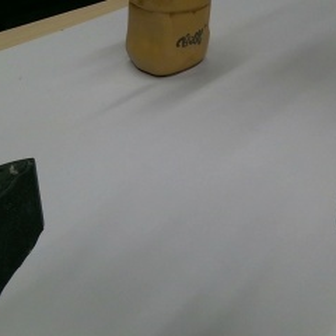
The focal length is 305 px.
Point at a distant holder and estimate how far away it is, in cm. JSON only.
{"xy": [168, 38], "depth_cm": 26.9}
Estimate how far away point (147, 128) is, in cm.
24.5
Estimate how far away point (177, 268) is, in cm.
16.4
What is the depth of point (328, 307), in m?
0.151
